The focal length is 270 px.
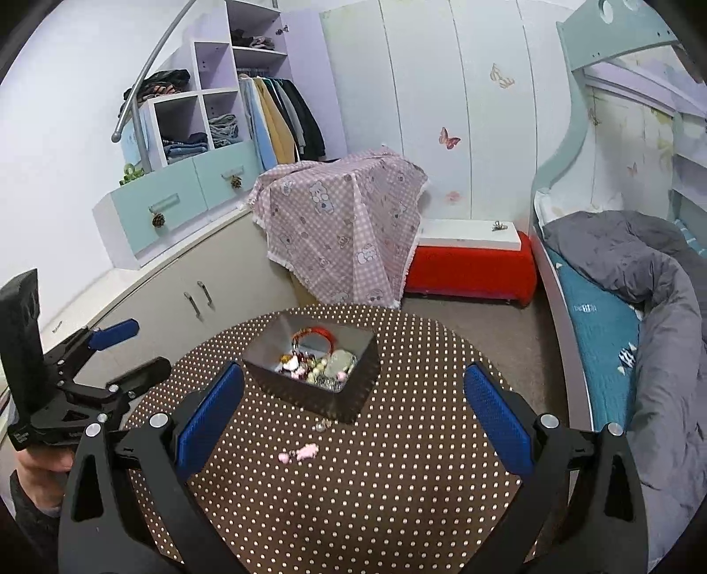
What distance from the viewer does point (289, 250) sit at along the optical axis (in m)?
1.197

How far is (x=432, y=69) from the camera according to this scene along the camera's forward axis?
1078 millimetres

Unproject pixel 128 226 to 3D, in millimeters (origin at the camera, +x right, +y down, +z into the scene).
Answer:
(-741, -205, 664)

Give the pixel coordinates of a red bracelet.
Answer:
(317, 330)

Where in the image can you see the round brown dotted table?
(376, 485)

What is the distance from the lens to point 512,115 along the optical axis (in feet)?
3.470

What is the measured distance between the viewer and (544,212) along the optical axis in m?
1.126

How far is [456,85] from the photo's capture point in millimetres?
1089

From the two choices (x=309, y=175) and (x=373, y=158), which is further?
(x=373, y=158)

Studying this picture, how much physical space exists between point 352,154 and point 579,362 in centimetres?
153.4

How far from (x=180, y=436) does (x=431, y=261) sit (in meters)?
1.410

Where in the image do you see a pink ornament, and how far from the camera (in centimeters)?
(302,452), 24.8 centimeters

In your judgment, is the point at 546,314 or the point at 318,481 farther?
the point at 546,314

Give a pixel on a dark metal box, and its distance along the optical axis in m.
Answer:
(318, 393), 0.258 m

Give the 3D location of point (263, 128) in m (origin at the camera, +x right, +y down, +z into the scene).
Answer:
(-0.419, -0.753, 1.084)

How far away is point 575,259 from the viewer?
2.770 ft

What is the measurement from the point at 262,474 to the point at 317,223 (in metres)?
0.943

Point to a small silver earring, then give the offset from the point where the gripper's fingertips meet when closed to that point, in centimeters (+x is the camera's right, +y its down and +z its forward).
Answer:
(323, 425), offset (-3.4, 11.7, 14.7)

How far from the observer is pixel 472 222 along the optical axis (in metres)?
1.452

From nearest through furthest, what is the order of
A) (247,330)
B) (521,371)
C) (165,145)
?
(247,330) → (165,145) → (521,371)

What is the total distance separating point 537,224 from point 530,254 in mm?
213

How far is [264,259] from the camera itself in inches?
45.96
